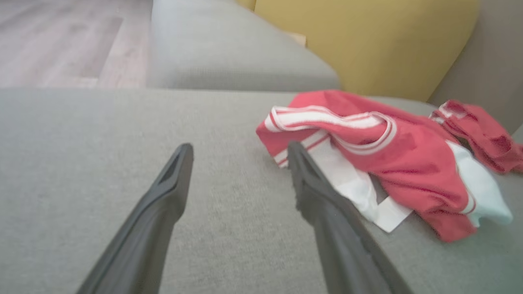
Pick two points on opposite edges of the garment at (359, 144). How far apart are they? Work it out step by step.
Actual span: about 19.9 cm
Edge pixels: (277, 106), (469, 195)
Span in the image = sqrt((469 - 277)^2 + (195 - 106)^2) = 212 px
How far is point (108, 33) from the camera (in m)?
1.690
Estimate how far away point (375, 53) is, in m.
0.710
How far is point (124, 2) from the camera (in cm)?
259.0
